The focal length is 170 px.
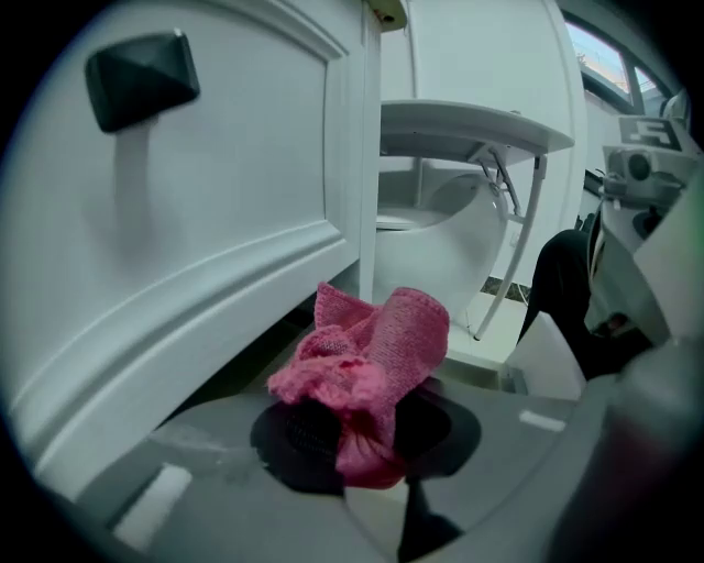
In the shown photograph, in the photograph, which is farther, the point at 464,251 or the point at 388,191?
the point at 388,191

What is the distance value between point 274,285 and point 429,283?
52.3 centimetres

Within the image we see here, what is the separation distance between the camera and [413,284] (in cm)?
53.1

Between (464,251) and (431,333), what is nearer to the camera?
(431,333)

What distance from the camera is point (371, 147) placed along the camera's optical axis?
0.139 meters

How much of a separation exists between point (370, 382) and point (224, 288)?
7.3 centimetres

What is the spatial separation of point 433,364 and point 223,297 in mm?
103

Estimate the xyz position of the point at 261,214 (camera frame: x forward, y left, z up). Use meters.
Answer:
(0.071, 0.045, 0.034)

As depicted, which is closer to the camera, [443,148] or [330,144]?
[330,144]

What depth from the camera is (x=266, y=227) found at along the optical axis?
0.249 feet

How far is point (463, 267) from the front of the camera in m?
0.483

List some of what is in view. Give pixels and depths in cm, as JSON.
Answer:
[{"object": "cloth", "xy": [375, 352], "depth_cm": 7.0}, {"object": "door panel", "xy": [219, 243], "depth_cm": 5.7}]

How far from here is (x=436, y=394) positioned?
66 mm

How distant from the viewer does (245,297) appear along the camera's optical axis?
7.0 centimetres

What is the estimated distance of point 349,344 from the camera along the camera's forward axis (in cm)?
7.8

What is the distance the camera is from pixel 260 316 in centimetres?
8.0

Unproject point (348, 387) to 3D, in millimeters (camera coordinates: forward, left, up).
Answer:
(63, 3, -43)
